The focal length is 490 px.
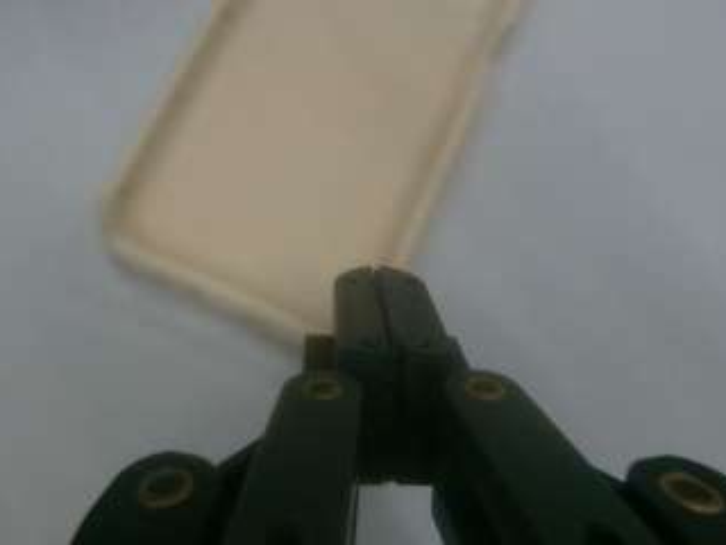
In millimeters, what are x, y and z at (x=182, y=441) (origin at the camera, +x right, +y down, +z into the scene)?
(-47, 44, 124)

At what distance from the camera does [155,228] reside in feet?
0.447

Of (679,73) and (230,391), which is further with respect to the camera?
(679,73)

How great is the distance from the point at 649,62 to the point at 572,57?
0.025 metres

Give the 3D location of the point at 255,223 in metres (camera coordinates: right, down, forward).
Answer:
(-0.031, -0.014, 0.139)

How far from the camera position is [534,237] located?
5.68 inches

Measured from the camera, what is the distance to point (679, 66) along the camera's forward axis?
0.532ft

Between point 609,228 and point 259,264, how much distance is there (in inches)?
3.96

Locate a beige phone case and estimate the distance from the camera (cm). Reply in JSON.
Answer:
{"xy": [302, 148], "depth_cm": 14.5}

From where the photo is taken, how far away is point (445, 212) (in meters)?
0.144

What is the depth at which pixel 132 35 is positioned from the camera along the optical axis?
5.92 inches

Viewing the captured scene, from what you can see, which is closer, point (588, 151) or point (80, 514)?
point (80, 514)

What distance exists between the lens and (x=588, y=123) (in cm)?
15.5

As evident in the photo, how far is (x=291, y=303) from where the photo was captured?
0.134m

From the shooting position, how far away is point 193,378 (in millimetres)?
128

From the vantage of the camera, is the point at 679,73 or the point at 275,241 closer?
the point at 275,241

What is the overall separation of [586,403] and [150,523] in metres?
0.117

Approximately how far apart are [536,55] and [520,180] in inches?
1.72
